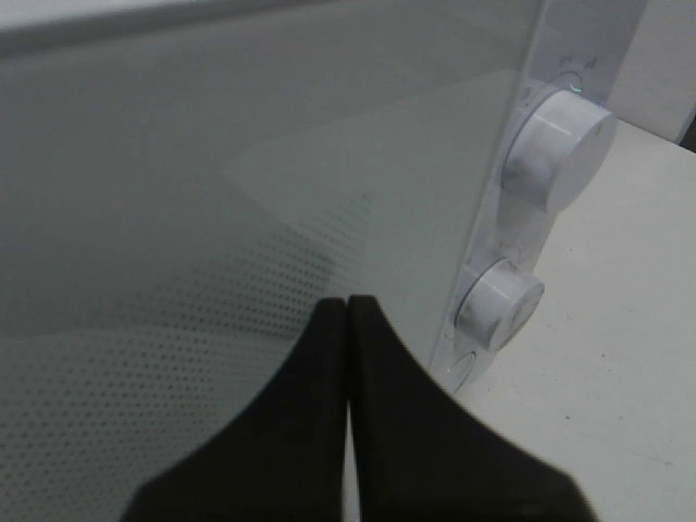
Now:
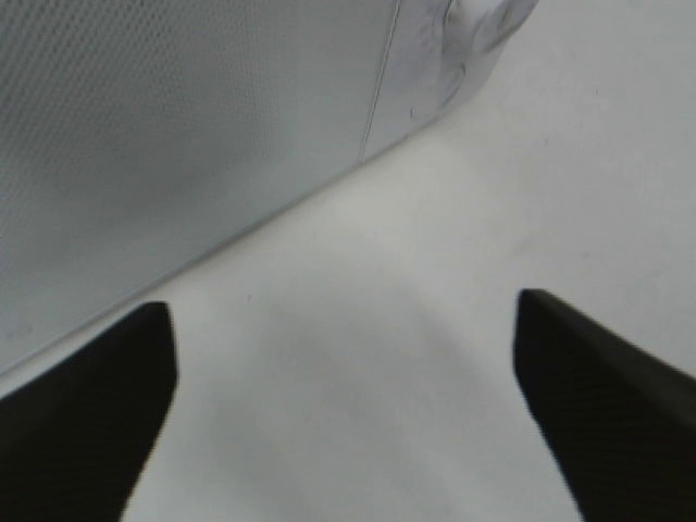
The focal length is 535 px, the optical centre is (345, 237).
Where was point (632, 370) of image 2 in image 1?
on the gripper
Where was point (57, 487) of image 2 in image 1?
on the gripper
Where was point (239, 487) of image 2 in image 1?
out of view
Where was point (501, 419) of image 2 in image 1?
out of view
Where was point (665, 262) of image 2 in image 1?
out of view
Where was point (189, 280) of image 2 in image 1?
out of view
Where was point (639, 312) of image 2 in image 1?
out of view
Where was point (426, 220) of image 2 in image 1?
out of view
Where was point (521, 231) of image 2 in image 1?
out of view
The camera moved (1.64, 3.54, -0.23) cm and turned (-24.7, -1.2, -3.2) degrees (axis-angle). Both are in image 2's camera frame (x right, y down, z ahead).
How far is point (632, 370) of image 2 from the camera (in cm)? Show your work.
In image 1: it moves with the camera, so can't triangulate
Depth by eye ≈ 8.5 cm
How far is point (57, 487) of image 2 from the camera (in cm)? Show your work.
In image 1: it moves with the camera, so can't triangulate
Depth by eye ≈ 7.5 cm
